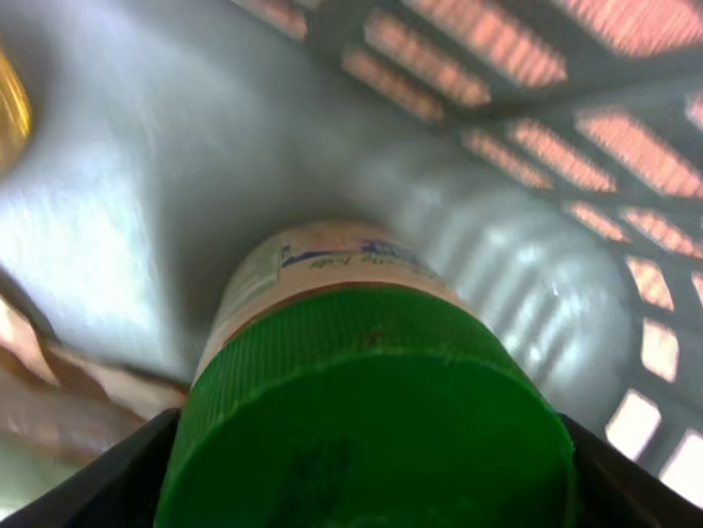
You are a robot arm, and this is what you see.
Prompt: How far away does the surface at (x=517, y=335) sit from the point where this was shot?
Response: 0.162 metres

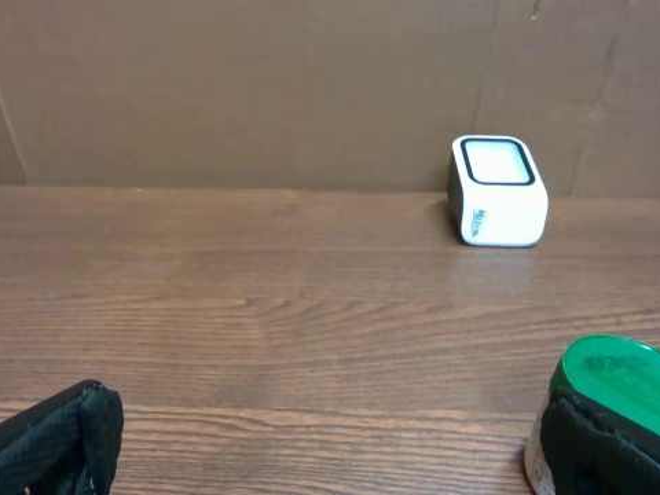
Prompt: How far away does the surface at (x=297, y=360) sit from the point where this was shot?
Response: 0.341 metres

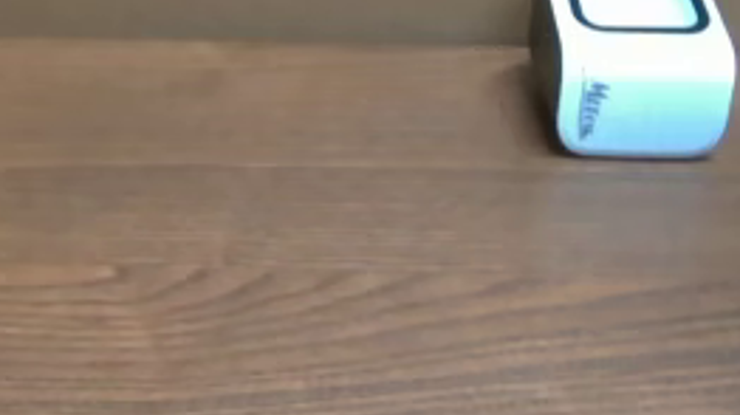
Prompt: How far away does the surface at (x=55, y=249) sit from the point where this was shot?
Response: 0.409 metres

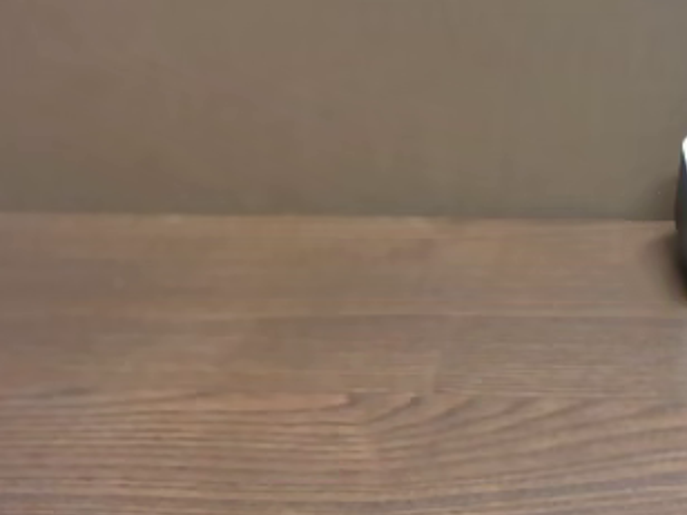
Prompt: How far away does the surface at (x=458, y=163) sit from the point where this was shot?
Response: 0.629 metres

